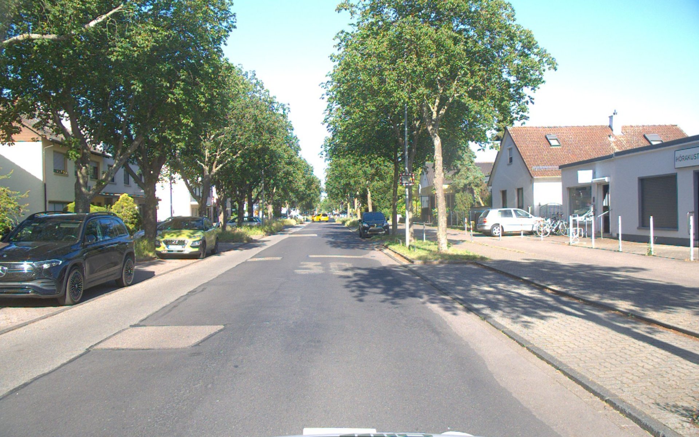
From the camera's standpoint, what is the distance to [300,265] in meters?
17.8

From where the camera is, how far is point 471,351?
268 inches

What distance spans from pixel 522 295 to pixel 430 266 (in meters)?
6.26

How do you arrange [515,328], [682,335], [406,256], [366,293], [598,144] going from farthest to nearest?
[598,144] > [406,256] > [366,293] > [515,328] > [682,335]

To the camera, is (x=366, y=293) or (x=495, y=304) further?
(x=366, y=293)

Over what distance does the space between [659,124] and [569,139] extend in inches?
272

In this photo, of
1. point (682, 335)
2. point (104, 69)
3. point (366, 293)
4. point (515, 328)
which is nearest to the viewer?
point (682, 335)

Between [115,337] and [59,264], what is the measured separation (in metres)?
3.75

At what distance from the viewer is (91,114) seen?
23.8m

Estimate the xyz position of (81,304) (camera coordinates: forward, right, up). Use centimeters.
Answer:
(1121, -523, -162)

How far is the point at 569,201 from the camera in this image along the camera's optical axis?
30202mm

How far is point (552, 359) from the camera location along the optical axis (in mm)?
6427

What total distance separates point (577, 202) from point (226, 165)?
23557 mm

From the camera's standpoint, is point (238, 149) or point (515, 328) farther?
point (238, 149)

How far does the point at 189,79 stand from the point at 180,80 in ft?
6.53

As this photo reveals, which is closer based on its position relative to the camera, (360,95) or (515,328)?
(515,328)

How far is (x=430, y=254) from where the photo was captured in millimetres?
19308

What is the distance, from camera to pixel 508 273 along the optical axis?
1440 centimetres

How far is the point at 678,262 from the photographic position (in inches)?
587

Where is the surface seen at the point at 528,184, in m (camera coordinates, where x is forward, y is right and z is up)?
(35.46, 10.48, 1.75)

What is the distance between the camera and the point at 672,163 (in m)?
21.0

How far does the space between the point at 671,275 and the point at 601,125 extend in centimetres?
2882

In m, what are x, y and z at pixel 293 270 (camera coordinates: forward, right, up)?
(15.90, -1.67, -1.44)
